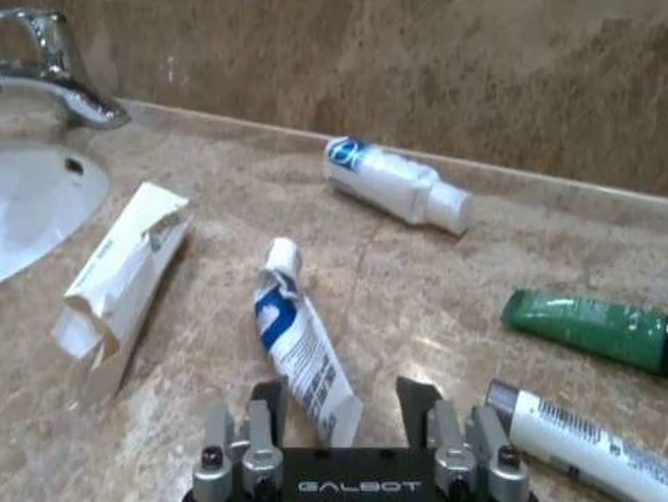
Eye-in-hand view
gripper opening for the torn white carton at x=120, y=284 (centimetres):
4.7
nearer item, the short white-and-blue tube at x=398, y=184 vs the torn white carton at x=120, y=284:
torn white carton
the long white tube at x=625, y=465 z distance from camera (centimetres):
19.2
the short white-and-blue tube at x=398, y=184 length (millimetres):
131
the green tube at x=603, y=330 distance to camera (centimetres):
24.3
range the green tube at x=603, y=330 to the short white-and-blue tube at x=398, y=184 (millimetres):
158
